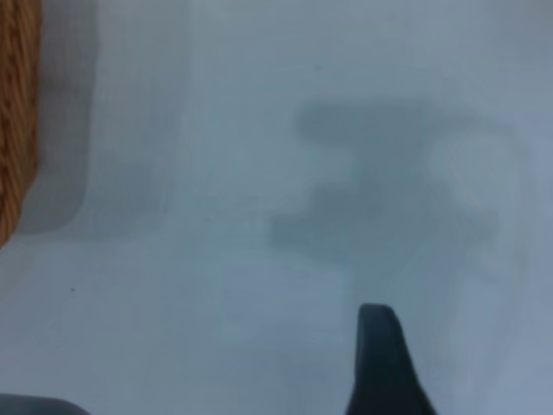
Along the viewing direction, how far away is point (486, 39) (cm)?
36.7 cm
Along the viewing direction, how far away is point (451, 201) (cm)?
38.0 cm
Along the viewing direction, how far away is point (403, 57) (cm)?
36.8 cm
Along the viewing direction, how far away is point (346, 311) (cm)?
38.9 cm
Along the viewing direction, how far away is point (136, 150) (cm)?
37.4 cm
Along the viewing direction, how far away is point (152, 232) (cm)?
38.1 cm
